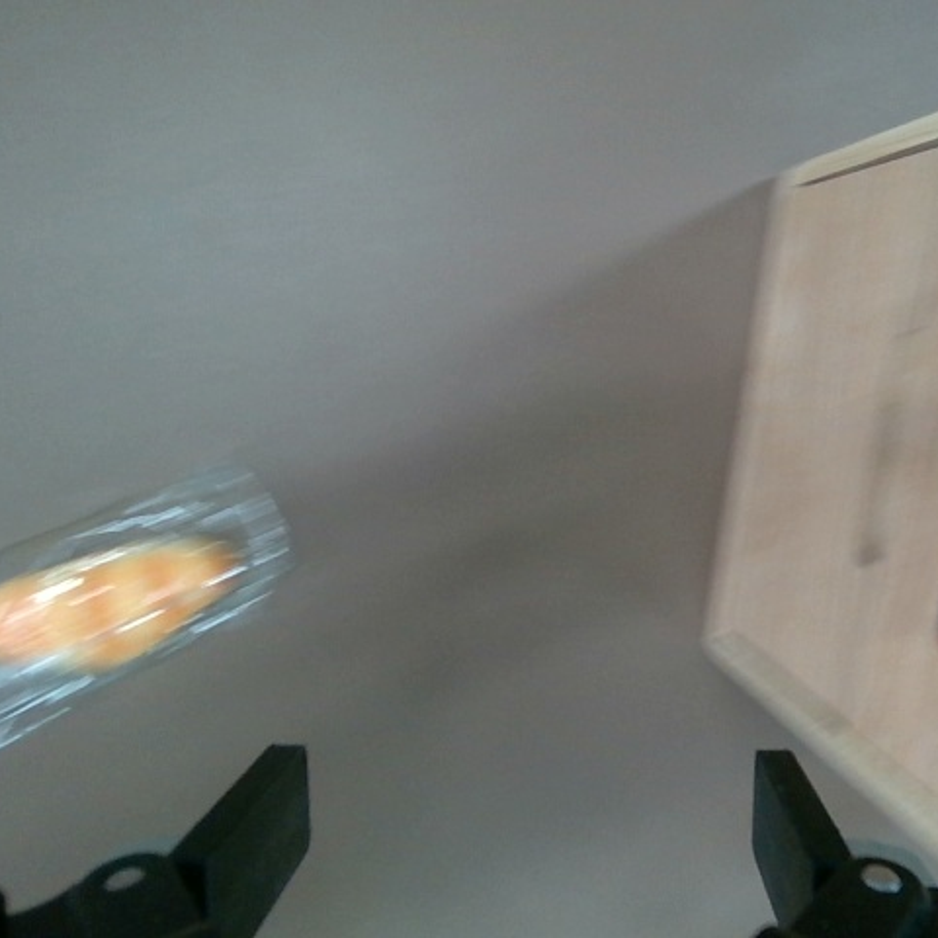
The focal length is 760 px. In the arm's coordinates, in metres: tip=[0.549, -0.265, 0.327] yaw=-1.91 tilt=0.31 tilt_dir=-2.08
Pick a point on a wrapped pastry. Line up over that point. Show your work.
Wrapped pastry: pixel (100, 596)
Where the gripper would land: (399, 459)
Offset right in the image ~ -0.166 m
Offset up in the image ~ -0.063 m
Image right, in the arm's axes = (cos(yaw), sin(yaw)) = (cos(-1.91), sin(-1.91)) = (-0.333, -0.943)
Image up, in the arm's axes = (-sin(yaw), cos(yaw)) = (0.943, -0.333)
Move = offset right * image right + offset up * image up = -0.166 * (-0.333, -0.943) + (-0.063) * (0.943, -0.333) = (-0.004, 0.178) m
Target = tip + move = (0.549, -0.265) + (-0.004, 0.178) = (0.545, -0.087) m
Length of the move = sqrt((-0.004)**2 + 0.178**2) = 0.178 m
Lined up already (within 0.02 m)? 0.178 >= 0.02, so no
